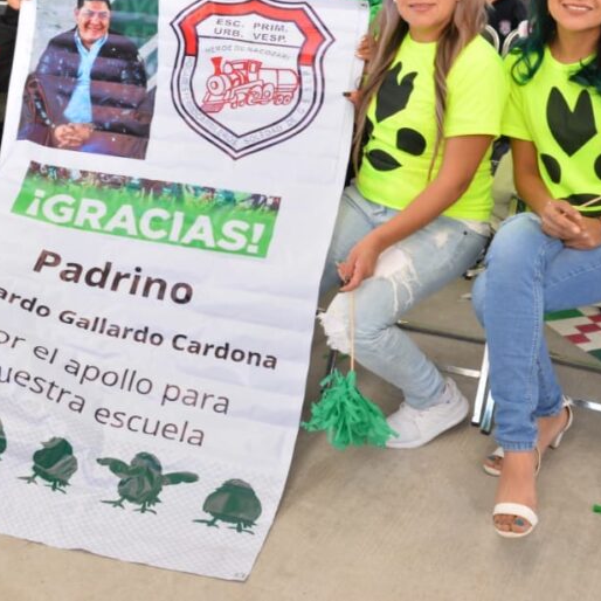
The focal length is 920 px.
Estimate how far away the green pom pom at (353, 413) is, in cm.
240.6
